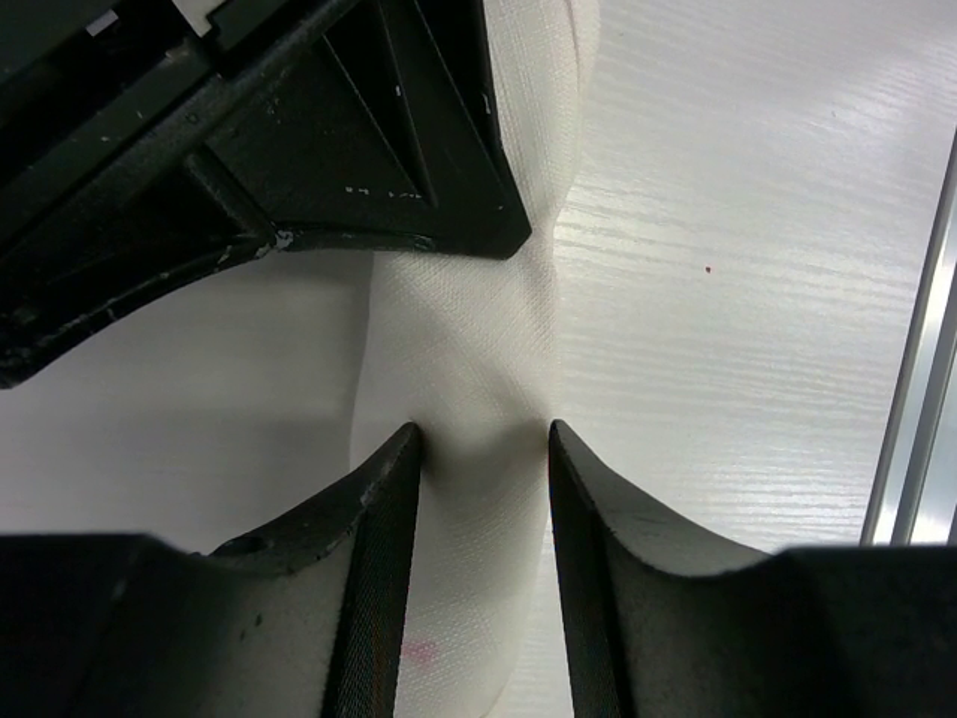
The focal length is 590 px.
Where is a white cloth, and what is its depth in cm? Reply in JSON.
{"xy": [459, 362], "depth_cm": 15.4}
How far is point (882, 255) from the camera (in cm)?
21.3
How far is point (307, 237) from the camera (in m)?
0.10
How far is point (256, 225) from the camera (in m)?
0.09
